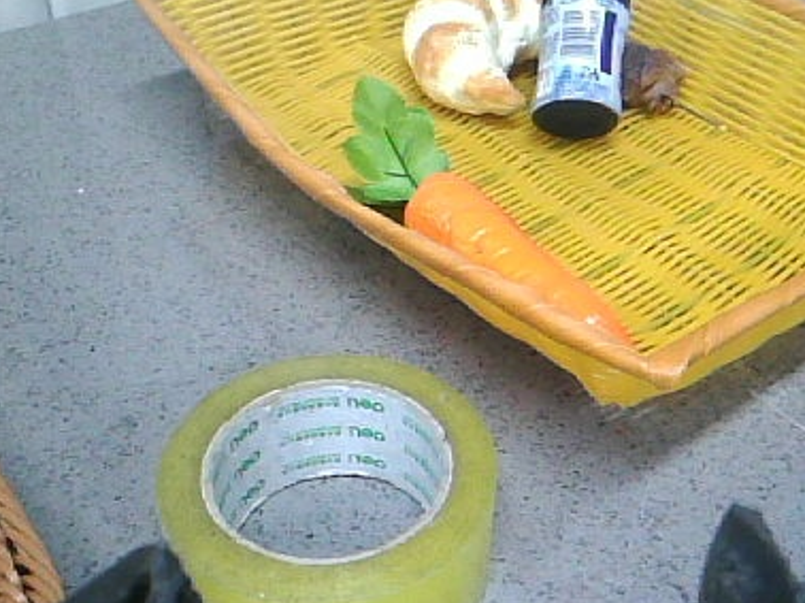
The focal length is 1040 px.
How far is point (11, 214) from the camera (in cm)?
52.0
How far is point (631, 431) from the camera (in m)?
0.425
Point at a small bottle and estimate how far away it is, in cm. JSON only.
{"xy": [584, 20], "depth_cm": 54.3}
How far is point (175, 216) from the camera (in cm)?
52.3
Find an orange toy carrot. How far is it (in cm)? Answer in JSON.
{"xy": [395, 152], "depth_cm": 48.9}
